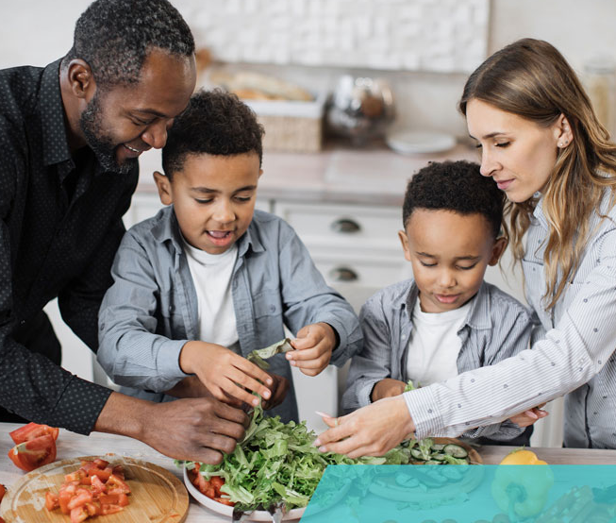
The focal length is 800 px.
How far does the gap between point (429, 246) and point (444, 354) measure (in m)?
0.25

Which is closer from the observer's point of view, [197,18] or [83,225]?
[83,225]

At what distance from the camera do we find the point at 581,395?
1618mm

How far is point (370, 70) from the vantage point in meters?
3.35

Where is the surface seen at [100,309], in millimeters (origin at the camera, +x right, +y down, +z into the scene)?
(-418, 96, 1620)

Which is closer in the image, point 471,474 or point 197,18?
point 471,474

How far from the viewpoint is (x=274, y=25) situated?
3.27m

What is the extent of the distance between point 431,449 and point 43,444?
68 cm

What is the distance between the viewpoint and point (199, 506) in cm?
132

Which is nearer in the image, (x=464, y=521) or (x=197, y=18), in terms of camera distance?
(x=464, y=521)

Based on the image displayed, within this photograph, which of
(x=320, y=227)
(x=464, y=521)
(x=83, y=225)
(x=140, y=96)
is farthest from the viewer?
(x=320, y=227)

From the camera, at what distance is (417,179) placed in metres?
1.67

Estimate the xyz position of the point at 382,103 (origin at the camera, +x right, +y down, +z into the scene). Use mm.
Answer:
(298, -632, 3192)

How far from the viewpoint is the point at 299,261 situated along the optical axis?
1705mm

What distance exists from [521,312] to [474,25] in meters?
1.85

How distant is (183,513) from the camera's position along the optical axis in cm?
128

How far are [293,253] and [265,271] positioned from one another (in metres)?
0.07

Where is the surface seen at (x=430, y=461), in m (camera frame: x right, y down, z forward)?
(0.21, 0.35, 1.40)

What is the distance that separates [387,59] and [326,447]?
7.51 feet

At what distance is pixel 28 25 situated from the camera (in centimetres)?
341

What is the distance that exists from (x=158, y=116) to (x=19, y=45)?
7.73 feet

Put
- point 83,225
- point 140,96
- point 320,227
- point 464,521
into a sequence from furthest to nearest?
point 320,227 > point 83,225 > point 140,96 > point 464,521

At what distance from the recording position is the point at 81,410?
1.35 m
